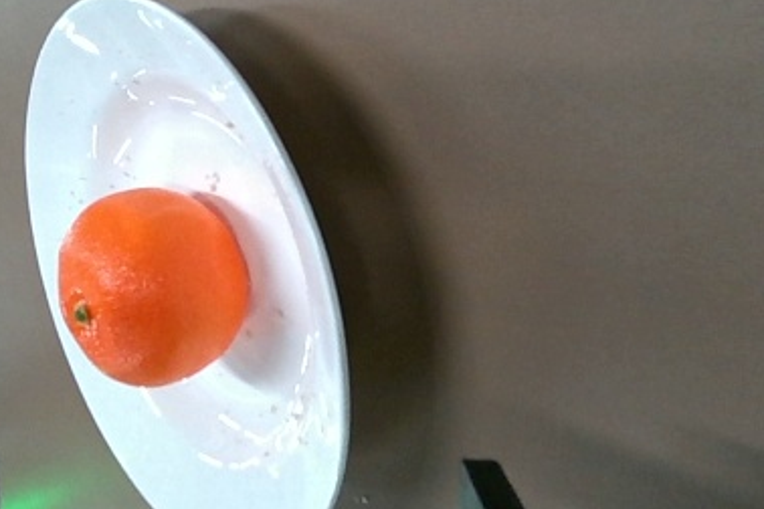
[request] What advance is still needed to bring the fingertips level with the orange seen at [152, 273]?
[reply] 4.3 inches
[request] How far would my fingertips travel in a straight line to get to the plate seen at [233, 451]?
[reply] 6.4 inches
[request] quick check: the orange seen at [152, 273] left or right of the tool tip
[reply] left
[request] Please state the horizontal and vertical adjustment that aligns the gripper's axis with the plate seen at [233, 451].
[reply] left by 0.4 inches, down by 2.5 inches
